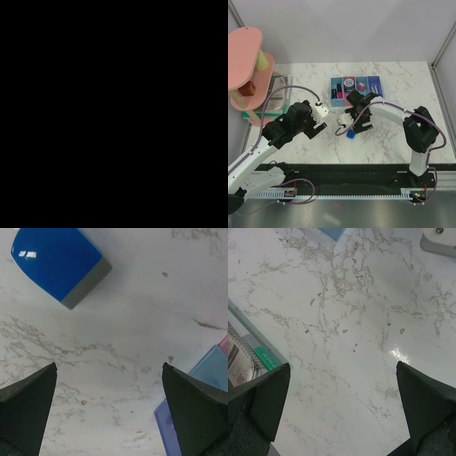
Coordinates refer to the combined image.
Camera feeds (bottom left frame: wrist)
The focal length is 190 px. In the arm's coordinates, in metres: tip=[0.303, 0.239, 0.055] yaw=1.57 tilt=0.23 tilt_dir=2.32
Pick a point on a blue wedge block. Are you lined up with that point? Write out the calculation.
Blue wedge block: at (57, 264)
Spot straight below the gripper: (100, 335)
Error right in the image ≈ -0.027 m
Error up in the image ≈ 0.076 m
Image right, in the arm's axes = (cos(yaw), sin(yaw)) = (cos(1.57), sin(1.57)) = (0.001, 1.000)
Image up, in the arm's axes = (-sin(yaw), cos(yaw)) = (-1.000, 0.001)
Move = error right × image right + error up × image up = -0.027 × (0.001, 1.000) + 0.076 × (-1.000, 0.001) = (-0.076, -0.027) m
Target = tip + move = (0.303, 0.239) + (-0.076, -0.027) = (0.227, 0.212) m
Length of the move = √((-0.076)² + (-0.027)²) = 0.081 m
Lined up (within 0.02 m)? 0.081 ≥ 0.02, so no
